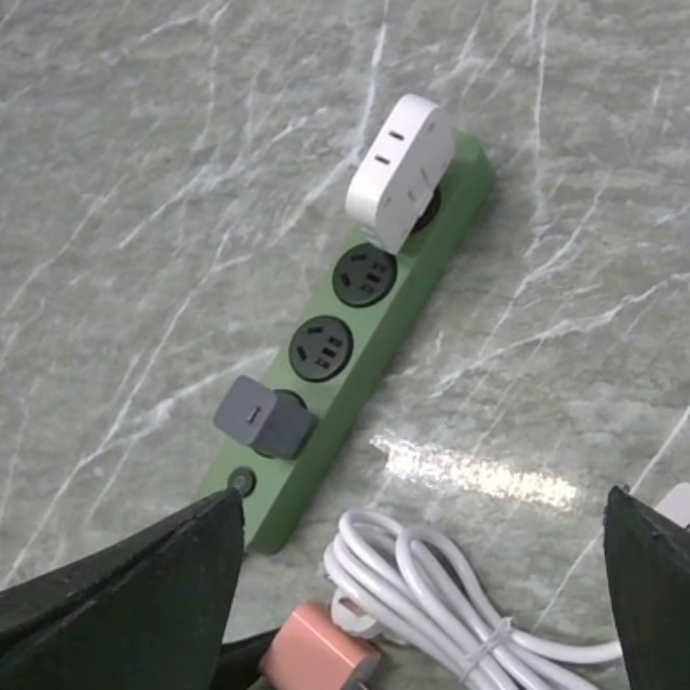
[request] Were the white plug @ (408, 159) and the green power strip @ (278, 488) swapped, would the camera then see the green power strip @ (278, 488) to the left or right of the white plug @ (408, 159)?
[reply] right
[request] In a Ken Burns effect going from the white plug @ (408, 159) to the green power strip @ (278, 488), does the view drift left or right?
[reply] left
